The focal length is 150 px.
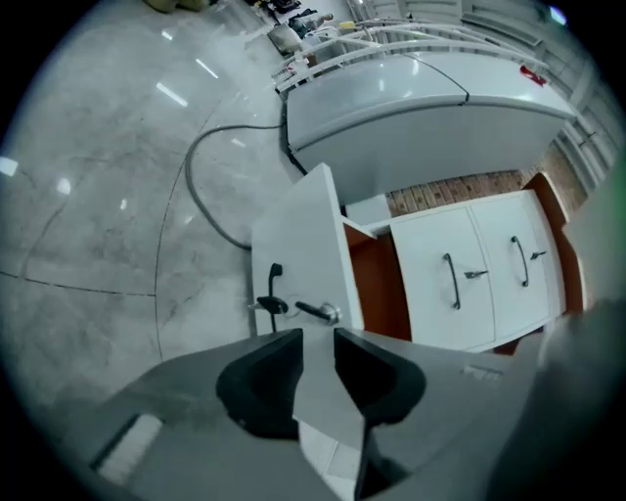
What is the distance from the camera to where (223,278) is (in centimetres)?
20.5

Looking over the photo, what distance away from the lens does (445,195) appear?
2.199 feet

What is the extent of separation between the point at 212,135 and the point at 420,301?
53.5cm

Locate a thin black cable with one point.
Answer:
(190, 183)

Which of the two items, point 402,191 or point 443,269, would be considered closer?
point 443,269

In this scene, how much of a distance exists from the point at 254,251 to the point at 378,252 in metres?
0.291

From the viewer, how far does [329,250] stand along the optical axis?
0.392 feet

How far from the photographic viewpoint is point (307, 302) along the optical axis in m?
0.129

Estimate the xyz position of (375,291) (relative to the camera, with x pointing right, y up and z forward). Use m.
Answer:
(0.149, -0.095, 0.359)

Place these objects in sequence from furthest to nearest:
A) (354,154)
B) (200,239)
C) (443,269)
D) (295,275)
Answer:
1. (354,154)
2. (443,269)
3. (200,239)
4. (295,275)

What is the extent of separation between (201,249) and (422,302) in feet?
1.293

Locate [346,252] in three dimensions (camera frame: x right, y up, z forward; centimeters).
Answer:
(2.3, 0.1, 11.5)

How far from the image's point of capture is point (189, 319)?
14.5cm

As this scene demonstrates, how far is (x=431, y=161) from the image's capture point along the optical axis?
1.698 feet

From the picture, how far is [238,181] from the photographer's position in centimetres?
27.0

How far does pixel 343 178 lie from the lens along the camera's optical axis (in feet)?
2.087

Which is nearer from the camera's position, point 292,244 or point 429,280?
point 292,244

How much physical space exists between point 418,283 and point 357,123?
49.8 centimetres
